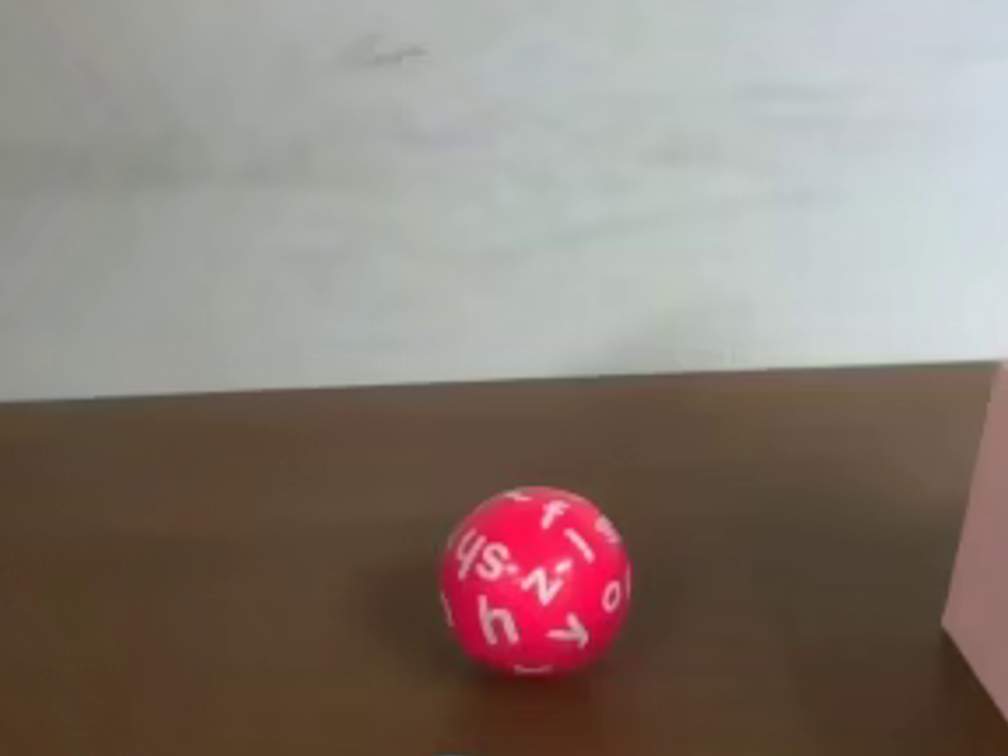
The breadth of the red ball at x=537, y=568 is about 0.06m.
From the look of it, the red ball at x=537, y=568 is 0.37m from the camera.
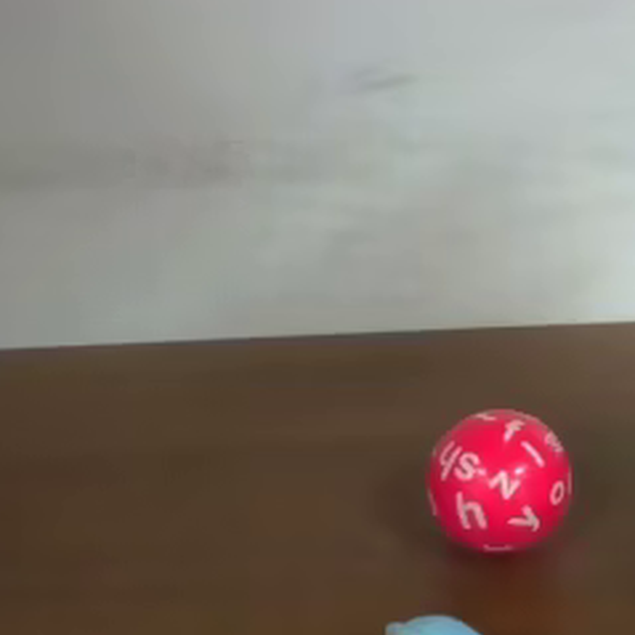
From the look of it, the red ball at x=500, y=479 is 0.37m from the camera.
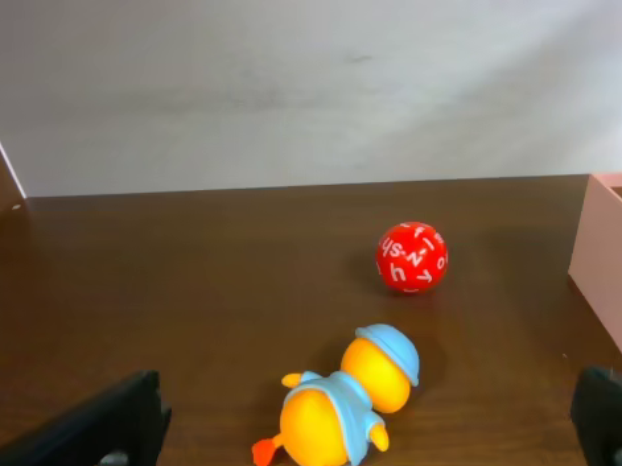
From the look of it, the red ball at x=412, y=256 is 0.37m from the camera.
